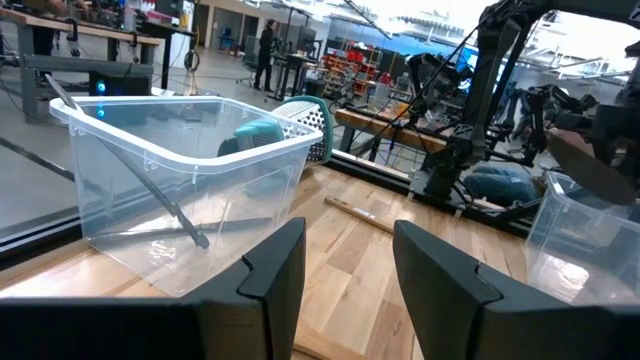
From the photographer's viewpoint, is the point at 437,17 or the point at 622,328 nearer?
the point at 622,328

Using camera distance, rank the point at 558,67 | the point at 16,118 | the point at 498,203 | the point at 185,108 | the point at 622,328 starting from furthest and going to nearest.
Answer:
the point at 558,67
the point at 16,118
the point at 498,203
the point at 185,108
the point at 622,328

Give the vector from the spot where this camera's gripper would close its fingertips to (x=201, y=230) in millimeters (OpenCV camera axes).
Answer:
(-123, 25, 191)

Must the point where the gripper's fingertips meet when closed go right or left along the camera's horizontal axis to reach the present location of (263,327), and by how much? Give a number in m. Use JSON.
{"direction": "left", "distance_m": 0.021}

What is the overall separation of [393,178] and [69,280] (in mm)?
666

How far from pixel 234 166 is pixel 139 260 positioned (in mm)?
149

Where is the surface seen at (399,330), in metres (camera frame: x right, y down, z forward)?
(0.084, 0.161, 0.353)

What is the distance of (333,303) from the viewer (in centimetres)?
36.7

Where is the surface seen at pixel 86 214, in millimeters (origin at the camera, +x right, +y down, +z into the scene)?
(-242, 32, 329)

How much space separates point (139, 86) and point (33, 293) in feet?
10.46

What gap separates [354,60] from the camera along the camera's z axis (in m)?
4.25

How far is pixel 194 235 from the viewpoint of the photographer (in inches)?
11.59

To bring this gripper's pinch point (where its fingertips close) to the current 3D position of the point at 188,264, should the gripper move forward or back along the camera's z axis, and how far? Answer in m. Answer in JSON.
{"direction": "forward", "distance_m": 0.202}

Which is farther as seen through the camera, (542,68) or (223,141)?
(542,68)

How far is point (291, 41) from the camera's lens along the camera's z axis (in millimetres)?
4388

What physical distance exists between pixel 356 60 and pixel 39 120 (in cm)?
342.6

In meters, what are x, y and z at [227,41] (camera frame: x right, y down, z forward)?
(-1.334, -1.993, 4.523)

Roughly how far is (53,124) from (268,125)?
3260 millimetres

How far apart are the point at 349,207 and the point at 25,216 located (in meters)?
1.90

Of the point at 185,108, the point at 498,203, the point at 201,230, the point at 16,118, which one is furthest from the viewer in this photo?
the point at 16,118

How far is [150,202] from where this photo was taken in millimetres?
286

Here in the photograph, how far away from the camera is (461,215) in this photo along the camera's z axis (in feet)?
2.39

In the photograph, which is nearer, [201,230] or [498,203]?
[201,230]

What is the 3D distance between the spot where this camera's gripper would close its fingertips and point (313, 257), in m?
0.34

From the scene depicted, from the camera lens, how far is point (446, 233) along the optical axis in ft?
2.03

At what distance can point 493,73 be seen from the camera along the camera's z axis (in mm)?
643

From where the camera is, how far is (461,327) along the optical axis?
0.07 m
